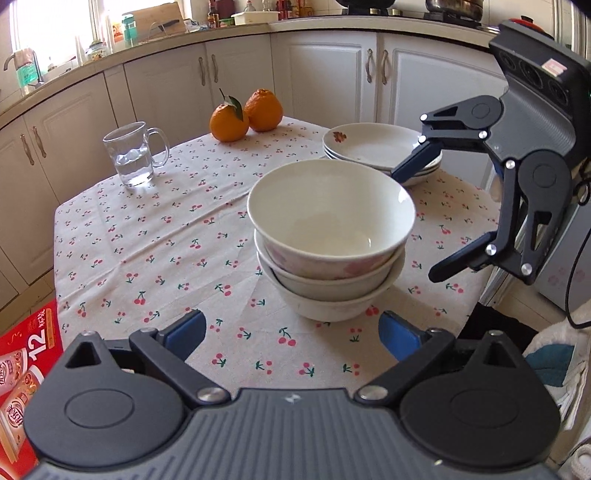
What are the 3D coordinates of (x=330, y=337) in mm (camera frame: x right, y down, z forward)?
(30, 69, 206)

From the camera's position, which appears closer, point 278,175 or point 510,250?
point 510,250

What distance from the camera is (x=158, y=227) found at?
321 millimetres

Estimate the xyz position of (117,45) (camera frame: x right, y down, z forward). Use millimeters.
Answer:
(-915, -1059, 914)

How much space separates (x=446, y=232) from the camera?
0.943 feet

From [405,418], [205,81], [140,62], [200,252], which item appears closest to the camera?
[405,418]

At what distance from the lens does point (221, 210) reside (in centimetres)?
33.8

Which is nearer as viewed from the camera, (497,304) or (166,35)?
(497,304)

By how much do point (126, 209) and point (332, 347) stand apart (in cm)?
35.2

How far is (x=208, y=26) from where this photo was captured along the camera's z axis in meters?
1.180

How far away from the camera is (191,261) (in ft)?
0.903

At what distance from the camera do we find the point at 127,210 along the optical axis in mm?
359

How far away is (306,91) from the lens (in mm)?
1185

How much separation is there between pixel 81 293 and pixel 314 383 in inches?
10.52

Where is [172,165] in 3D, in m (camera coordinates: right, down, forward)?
(-0.217, -0.149, 0.449)

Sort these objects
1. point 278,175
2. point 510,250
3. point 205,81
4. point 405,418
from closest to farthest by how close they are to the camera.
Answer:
1. point 405,418
2. point 510,250
3. point 278,175
4. point 205,81

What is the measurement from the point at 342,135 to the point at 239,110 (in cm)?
20.1

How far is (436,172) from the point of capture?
1.288 feet

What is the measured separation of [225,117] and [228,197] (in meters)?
0.214

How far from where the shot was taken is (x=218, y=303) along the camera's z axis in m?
0.233

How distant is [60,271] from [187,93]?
3.493 ft

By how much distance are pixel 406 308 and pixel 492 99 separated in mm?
197

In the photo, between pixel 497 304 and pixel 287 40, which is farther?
pixel 287 40
